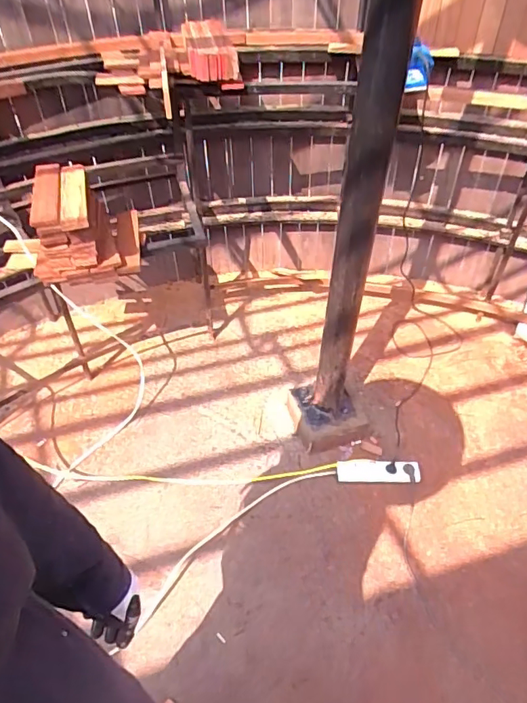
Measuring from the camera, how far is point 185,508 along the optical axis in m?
1.43

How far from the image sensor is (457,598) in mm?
1253

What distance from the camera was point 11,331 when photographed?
189.7 cm

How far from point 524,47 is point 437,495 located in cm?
147.4

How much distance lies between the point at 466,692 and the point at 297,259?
5.190ft

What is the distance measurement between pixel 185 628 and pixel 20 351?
3.790ft

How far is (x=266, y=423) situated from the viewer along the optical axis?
162.5 cm

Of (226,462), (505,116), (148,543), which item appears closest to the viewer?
(148,543)

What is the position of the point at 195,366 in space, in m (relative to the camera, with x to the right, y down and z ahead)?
(-0.245, 0.052, 1.801)

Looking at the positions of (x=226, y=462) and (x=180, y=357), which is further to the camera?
(x=180, y=357)

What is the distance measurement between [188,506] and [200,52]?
1283mm

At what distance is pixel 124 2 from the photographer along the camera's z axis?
1.70 m

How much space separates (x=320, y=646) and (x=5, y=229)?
1599 mm

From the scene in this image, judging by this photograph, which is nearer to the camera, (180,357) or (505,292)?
(180,357)

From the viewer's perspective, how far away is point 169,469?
1498 mm

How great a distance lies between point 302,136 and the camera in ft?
6.24

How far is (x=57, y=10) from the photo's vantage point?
1.70 meters

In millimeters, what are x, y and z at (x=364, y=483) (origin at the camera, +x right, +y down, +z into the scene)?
(298, 389, 1471)

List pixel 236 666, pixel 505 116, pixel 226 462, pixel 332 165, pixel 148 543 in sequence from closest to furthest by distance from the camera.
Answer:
pixel 236 666 → pixel 148 543 → pixel 226 462 → pixel 505 116 → pixel 332 165

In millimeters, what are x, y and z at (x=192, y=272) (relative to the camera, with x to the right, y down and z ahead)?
(-289, -319, 2026)

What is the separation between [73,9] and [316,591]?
1892mm

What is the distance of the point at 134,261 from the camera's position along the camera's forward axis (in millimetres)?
1426
